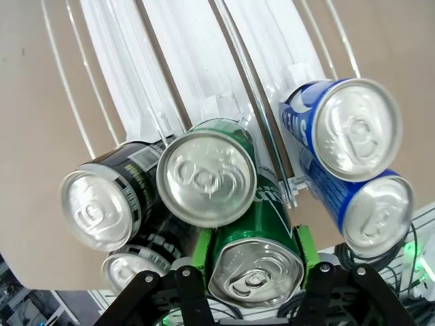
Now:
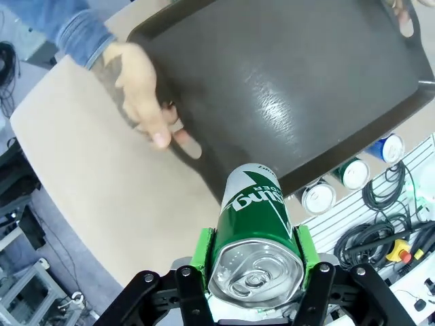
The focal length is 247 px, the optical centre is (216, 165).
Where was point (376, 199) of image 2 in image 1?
[356, 260]
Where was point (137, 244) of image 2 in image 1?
[14, 237]
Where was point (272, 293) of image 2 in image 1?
moved
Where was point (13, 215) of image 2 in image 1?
out of view
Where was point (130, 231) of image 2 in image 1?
[7, 220]
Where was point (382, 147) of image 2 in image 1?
[344, 204]
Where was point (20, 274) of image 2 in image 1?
out of view
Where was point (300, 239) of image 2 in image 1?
on the gripper
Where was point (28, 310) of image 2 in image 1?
out of view
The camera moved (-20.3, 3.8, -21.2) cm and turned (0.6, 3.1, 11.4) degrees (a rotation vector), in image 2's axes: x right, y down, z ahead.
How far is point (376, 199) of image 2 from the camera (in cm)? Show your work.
In image 1: (356, 260)
Lens distortion: too large to triangulate
Depth by eye: about 66.2 cm
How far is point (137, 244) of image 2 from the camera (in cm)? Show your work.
In image 1: (14, 237)
Lens distortion: too large to triangulate
Depth by eye: about 55.5 cm
